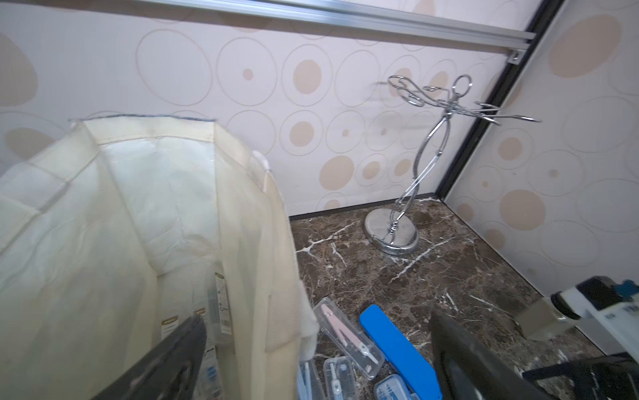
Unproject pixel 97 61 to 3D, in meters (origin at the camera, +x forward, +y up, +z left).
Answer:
(0.321, 0.186, 0.316)

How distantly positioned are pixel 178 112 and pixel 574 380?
0.64 m

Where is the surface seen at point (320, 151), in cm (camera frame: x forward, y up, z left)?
(55.5, 11.1, -1.0)

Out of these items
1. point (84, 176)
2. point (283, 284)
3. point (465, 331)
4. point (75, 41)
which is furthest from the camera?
point (75, 41)

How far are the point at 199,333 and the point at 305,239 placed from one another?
18.34 inches

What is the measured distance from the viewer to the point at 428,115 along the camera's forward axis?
23.52 inches

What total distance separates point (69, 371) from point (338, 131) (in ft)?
1.73

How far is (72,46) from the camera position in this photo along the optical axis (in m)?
0.30

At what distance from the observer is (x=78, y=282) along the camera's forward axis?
21.7 cm

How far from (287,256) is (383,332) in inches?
12.38

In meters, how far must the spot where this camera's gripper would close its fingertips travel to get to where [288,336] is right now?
0.06

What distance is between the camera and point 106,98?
349mm

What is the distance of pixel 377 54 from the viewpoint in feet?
1.48

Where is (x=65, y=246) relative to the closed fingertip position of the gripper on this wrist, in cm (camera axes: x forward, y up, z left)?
(11.1, 1.0, 23.2)

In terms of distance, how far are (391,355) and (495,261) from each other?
0.41 meters

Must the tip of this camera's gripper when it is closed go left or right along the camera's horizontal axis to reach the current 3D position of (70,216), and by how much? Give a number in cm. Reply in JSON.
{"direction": "left", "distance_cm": 23.5}

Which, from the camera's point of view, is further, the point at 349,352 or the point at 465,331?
the point at 349,352

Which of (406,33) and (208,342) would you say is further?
(406,33)

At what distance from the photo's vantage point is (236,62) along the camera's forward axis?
379 mm

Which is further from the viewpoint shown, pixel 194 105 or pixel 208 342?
pixel 194 105

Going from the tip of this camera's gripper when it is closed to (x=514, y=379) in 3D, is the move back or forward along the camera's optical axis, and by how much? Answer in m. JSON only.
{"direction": "back", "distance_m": 0.034}

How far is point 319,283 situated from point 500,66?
2.229ft

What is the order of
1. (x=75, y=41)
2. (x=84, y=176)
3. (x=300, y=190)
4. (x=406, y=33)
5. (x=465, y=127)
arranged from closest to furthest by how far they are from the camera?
(x=84, y=176) < (x=75, y=41) < (x=406, y=33) < (x=300, y=190) < (x=465, y=127)

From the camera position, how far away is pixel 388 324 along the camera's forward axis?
1.350ft

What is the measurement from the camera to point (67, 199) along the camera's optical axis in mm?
213

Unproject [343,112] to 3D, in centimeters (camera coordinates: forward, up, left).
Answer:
(50.8, 18.5, -6.1)

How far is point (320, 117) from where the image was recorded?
0.50 meters
